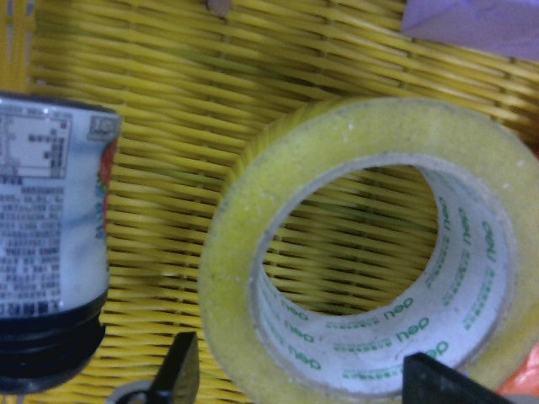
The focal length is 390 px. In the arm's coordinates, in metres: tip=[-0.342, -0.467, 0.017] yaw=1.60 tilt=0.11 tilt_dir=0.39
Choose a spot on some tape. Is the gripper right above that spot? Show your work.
Tape: pixel (337, 253)
Spot straight below the gripper: (300, 342)
Error right in the picture ≈ 0.019 m
Error up in the picture ≈ 0.031 m
Picture right, in the arm's axes = (cos(yaw), sin(yaw)) = (cos(1.60), sin(1.60)) = (-0.029, 1.000)
Picture up, in the arm's axes = (-sin(yaw), cos(yaw)) = (-1.000, -0.029)
Move = error right · picture right + error up · picture up = 0.019 · (-0.029, 1.000) + 0.031 · (-1.000, -0.029) = (-0.032, 0.018) m
New position = tip + move = (-0.342, -0.467) + (-0.032, 0.018) = (-0.374, -0.449) m
Distance to move = √((-0.032)² + 0.018²) = 0.037 m
Lined up (within 0.02 m)? 0.037 ≥ 0.02, so no
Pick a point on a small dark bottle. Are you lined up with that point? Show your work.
Small dark bottle: pixel (50, 253)
Spot straight below the gripper: (300, 342)
Error right in the picture ≈ -0.075 m
Error up in the picture ≈ 0.053 m
Picture right, in the arm's axes = (cos(yaw), sin(yaw)) = (cos(1.60), sin(1.60)) = (-0.029, 1.000)
Picture up, in the arm's axes = (-sin(yaw), cos(yaw)) = (-1.000, -0.029)
Move = error right · picture right + error up · picture up = -0.075 · (-0.029, 1.000) + 0.053 · (-1.000, -0.029) = (-0.051, -0.077) m
New position = tip + move = (-0.342, -0.467) + (-0.051, -0.077) = (-0.393, -0.544) m
Distance to move = √((-0.051)² + (-0.077)²) = 0.092 m
Lined up (within 0.02 m)? 0.092 ≥ 0.02, so no
